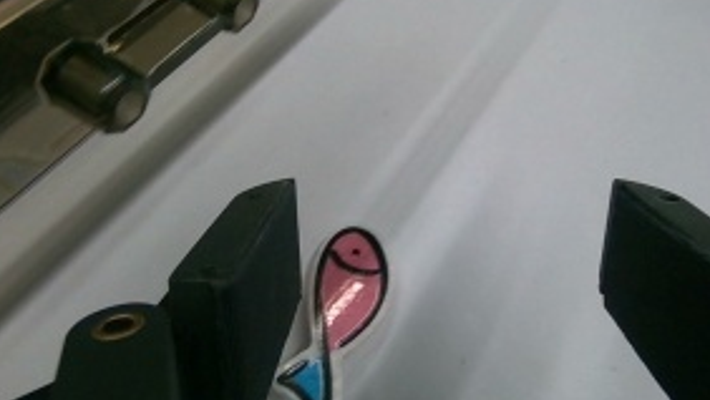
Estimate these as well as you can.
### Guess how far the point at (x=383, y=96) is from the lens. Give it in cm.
approximately 18.5 cm

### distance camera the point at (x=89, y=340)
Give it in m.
approximately 0.066 m

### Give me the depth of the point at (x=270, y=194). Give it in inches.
approximately 3.7 in

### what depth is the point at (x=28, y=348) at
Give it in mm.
approximately 143 mm

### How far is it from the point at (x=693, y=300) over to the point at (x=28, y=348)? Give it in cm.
approximately 14.7 cm

